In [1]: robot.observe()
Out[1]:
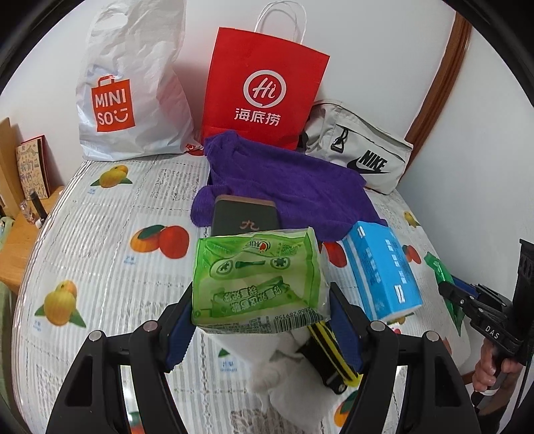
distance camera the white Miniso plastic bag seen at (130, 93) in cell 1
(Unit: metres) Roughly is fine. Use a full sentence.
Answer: Seen from the camera, the white Miniso plastic bag seen at (130, 93) in cell 1 lies at a depth of 0.21 m.
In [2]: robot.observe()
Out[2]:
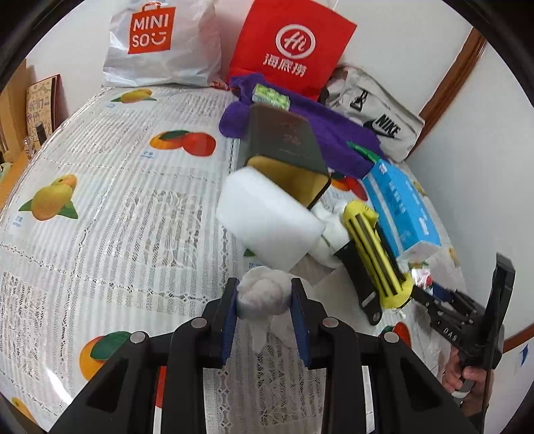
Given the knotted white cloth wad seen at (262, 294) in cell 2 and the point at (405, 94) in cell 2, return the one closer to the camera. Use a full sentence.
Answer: Out of the knotted white cloth wad seen at (262, 294) in cell 2 and the point at (405, 94) in cell 2, closest to the camera is the knotted white cloth wad seen at (262, 294) in cell 2.
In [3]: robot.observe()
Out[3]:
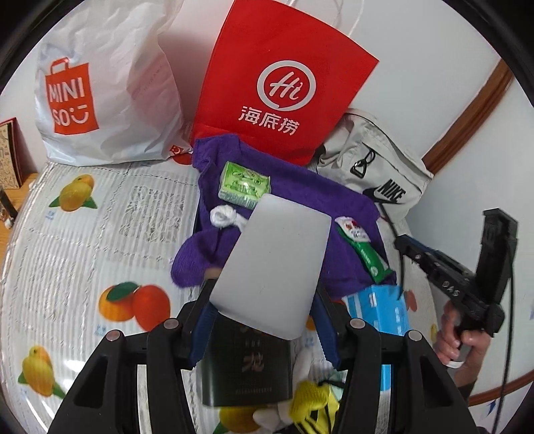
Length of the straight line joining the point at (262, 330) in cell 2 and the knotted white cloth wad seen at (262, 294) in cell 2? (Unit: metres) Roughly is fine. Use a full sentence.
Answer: Going straight from the point at (262, 330) in cell 2 to the knotted white cloth wad seen at (262, 294) in cell 2 covers 0.05 m.
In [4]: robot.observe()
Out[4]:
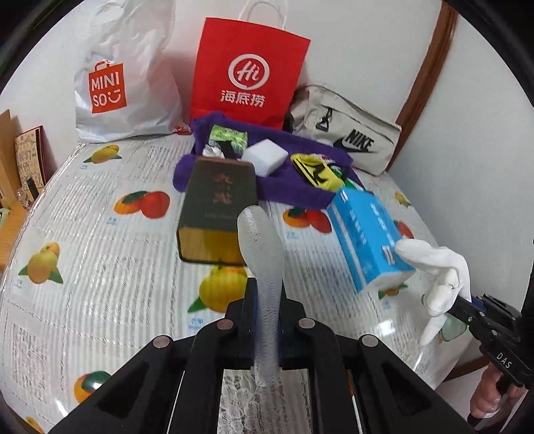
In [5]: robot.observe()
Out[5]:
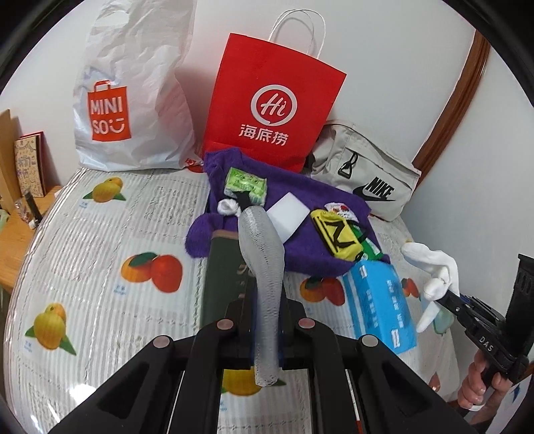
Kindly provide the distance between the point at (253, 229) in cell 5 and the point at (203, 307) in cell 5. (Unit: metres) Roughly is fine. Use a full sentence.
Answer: The vector from the point at (253, 229) in cell 5 to the point at (203, 307) in cell 5 has a length of 0.10 m.
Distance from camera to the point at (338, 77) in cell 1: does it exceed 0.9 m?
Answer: nope
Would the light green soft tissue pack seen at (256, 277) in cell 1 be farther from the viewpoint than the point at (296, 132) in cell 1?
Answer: nope
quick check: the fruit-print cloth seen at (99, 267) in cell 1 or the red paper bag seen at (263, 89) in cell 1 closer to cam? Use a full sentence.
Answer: Of the fruit-print cloth seen at (99, 267) in cell 1 and the red paper bag seen at (263, 89) in cell 1, nearest the camera position is the fruit-print cloth.
